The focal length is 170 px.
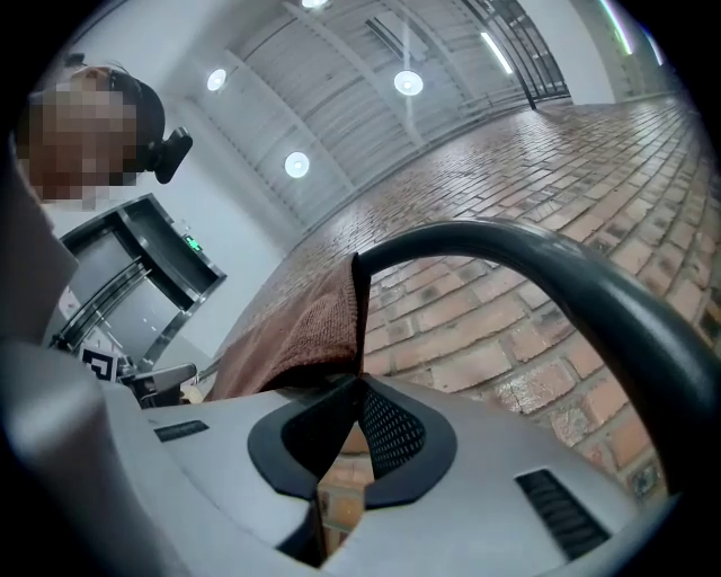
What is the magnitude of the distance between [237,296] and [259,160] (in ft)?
11.328

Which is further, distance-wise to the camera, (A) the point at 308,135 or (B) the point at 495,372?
(A) the point at 308,135

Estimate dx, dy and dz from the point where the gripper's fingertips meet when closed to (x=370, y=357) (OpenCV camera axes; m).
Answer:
(0.027, 0.095, 0.233)

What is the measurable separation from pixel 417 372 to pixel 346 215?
85.22 inches

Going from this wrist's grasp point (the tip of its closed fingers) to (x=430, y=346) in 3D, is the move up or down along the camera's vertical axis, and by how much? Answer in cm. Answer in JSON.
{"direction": "down", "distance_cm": 5.1}

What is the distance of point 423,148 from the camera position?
3.026 metres

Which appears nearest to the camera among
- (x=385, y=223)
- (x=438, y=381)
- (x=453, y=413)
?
(x=453, y=413)

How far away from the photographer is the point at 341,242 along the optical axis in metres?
1.181

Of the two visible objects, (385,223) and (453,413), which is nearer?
(453,413)

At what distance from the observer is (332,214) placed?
12.284ft

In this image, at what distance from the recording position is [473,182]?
59.9 cm

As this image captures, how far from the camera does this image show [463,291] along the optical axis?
1.011 ft

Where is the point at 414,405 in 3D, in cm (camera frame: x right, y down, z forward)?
(2.6, 5.7, 7.0)

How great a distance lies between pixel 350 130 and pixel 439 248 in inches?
179.66

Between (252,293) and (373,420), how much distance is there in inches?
119.15

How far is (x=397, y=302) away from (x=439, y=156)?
2.059 meters

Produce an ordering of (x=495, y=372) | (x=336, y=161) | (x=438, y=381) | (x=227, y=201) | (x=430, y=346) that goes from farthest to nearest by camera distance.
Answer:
(x=336, y=161) > (x=227, y=201) > (x=430, y=346) > (x=438, y=381) > (x=495, y=372)

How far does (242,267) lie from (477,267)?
3214 mm

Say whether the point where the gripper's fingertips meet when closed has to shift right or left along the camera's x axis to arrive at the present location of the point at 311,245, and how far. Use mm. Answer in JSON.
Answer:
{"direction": "left", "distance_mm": 629}

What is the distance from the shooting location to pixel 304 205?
3940 mm

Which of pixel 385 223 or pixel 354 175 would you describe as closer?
pixel 385 223

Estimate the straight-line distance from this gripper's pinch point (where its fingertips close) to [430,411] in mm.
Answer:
58

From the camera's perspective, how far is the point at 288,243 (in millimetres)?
3832

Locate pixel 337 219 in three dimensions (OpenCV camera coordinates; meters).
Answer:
(-0.344, -1.013, 2.405)

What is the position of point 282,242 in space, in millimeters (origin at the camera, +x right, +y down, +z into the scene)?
(-1827, -1037, 3681)

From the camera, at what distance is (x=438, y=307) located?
0.322 m

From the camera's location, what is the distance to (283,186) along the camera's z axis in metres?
3.651
